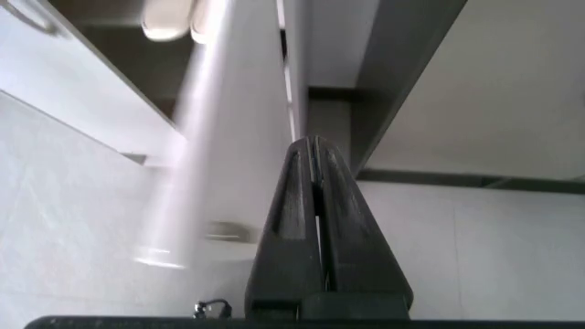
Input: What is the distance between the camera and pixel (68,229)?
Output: roughly 98 centimetres
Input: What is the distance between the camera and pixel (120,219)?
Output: roughly 97 centimetres
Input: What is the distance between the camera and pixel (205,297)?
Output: roughly 91 centimetres
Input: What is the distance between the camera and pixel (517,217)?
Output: roughly 96 centimetres
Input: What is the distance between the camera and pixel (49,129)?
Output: roughly 107 centimetres
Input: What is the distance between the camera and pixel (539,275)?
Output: roughly 92 centimetres
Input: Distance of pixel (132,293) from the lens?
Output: roughly 93 centimetres
